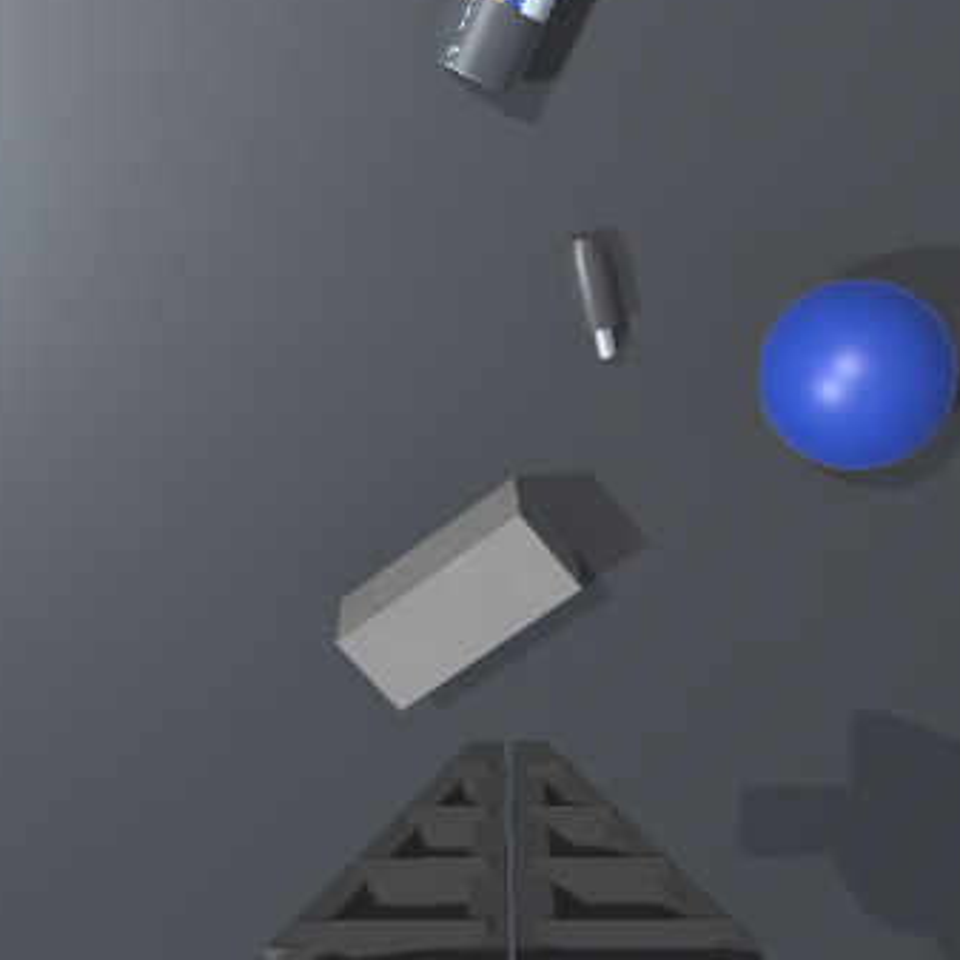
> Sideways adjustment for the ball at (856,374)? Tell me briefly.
Roughly 98 mm to the right.
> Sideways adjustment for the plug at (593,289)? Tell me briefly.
Roughly 29 mm to the right.
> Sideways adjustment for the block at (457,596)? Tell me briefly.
Roughly 12 mm to the left.
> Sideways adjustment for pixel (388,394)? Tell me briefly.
Roughly 35 mm to the left.
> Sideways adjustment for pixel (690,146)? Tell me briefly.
Roughly 57 mm to the right.
